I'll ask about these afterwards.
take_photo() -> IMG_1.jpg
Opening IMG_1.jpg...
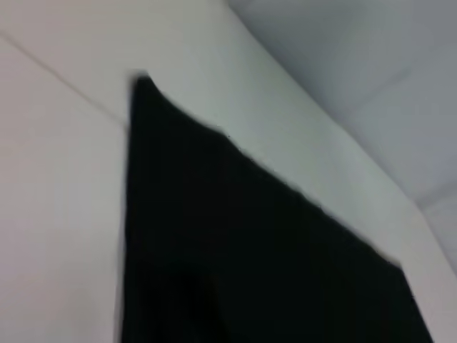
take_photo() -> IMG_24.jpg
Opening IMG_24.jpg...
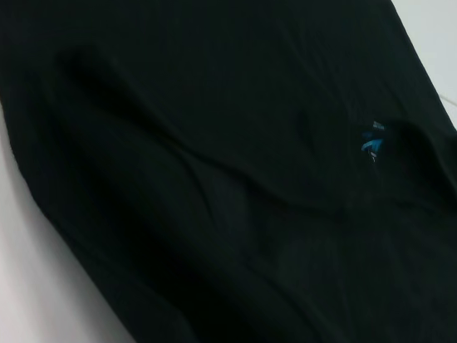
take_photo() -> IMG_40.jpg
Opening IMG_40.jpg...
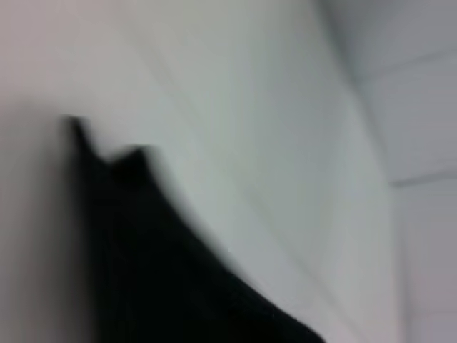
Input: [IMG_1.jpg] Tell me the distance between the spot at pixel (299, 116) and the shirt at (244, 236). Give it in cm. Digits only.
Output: 45.3
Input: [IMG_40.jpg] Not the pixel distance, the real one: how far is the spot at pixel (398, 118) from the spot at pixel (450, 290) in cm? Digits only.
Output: 39.3
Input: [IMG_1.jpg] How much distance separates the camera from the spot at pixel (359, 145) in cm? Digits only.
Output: 102.0
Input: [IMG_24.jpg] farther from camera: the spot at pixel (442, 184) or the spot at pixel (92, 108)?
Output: spot at pixel (442, 184)
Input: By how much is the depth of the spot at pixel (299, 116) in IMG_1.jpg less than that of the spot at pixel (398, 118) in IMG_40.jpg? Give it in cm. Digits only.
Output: 22.4
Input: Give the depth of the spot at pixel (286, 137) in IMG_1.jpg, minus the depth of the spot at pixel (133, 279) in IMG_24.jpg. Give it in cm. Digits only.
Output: 42.2
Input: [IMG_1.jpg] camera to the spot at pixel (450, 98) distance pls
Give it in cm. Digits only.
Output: 93.8
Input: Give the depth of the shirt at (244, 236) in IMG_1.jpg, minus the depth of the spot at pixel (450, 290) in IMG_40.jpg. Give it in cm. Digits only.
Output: -59.2
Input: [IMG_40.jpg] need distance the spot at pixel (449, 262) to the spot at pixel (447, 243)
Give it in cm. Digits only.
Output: 4.6
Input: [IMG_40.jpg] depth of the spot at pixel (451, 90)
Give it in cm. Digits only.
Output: 92.4
